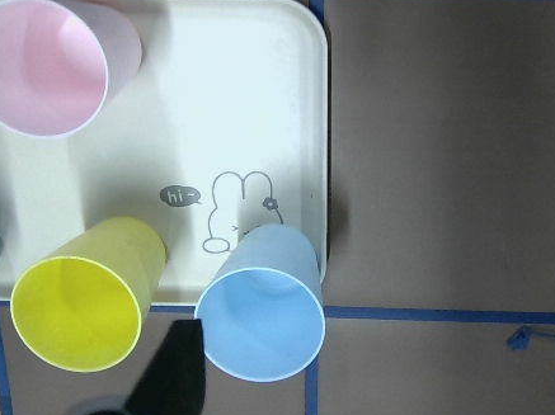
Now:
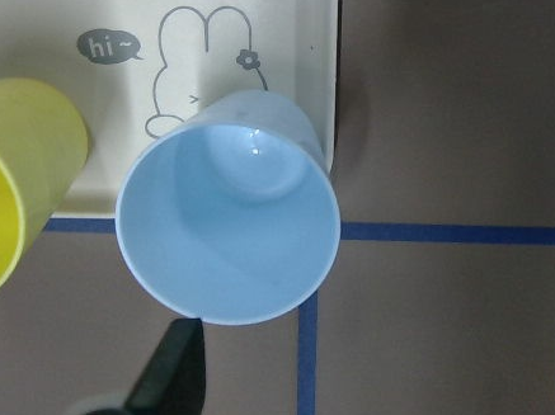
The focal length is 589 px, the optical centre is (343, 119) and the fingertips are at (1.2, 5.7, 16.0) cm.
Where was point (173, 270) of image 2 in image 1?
[225, 347]
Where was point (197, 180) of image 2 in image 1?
[238, 284]
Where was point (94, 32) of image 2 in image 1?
[171, 187]
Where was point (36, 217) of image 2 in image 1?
[144, 312]
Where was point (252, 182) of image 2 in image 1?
[273, 282]
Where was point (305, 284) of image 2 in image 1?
[305, 359]
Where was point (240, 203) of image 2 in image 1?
[265, 295]
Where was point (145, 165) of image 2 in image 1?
[214, 288]
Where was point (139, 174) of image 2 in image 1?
[210, 293]
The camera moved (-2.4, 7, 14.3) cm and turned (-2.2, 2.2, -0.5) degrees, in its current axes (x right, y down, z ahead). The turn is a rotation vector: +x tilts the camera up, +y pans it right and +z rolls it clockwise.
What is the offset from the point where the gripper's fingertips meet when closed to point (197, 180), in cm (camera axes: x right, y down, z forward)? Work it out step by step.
Match in image 1: (238, 284)
Lens distortion: small
Corrected for the turn = (238, 284) rotated by (2.2, -2.2, 0.5) degrees = (214, 260)
Disparity in y = 260 − 180 = 80 px
Pixels from centre = 260 − 119 = 141 px
Depth = (focal length × move down − pixels from centre × move ahead) / disparity = (589 × 7 − 141 × 14.3) / 80 = (4123 − 2016.3) / 80 = 2106.7 / 80 = 26.3 cm
Right of the camera = (x − centre x) × depth / focal length = (197 − 343) × 26.3 / 589 = -6.5 cm
Down from the camera = (y − centre y) × depth / focal length = (180 − 119) × 26.3 / 589 = 2.7 cm
From the fingertips = (right, down, depth) − fingertips = (-6.5, 2.7, 26.3) − (1.2, 5.7, 16.0) = (-7.7, -3.0, 10.3) cm
Is that point where the fingertips would close? no
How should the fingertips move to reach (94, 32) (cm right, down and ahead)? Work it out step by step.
Match in image 1: (171, 187)
Lens distortion: small
Corrected for the turn = (171, 187) rotated by (2.2, -2.2, 0.5) degrees = (146, 163)
Disparity in y = 163 − 32 = 131 px
Pixels from centre = 163 − 119 = 44 px
Depth = (focal length × move down − pixels from centre × move ahead) / disparity = (589 × 7 − 44 × 14.3) / 131 = (4123 − 629.2) / 131 = 3493.8 / 131 = 26.7 cm
Right of the camera = (x − centre x) × depth / focal length = (94 − 343) × 26.7 / 589 = -11.3 cm
Down from the camera = (y − centre y) × depth / focal length = (32 − 119) × 26.7 / 589 = -3.9 cm
From the fingertips = (right, down, depth) − fingertips = (-11.3, -3.9, 26.7) − (1.2, 5.7, 16.0) = (-12.5, -9.6, 10.7) cm
Is that point where the fingertips would close? no
